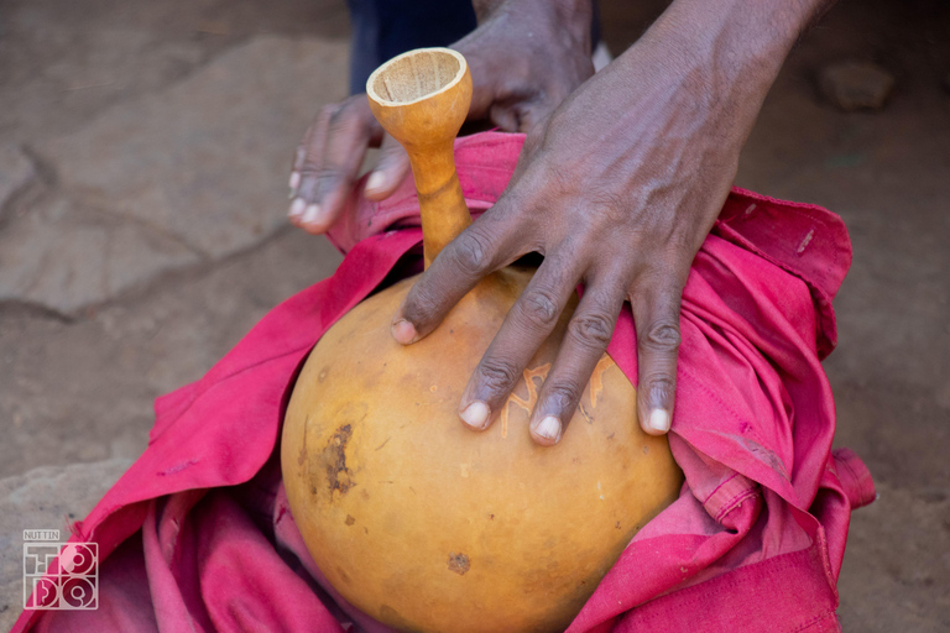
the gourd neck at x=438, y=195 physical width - 20 mm
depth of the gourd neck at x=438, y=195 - 587 mm
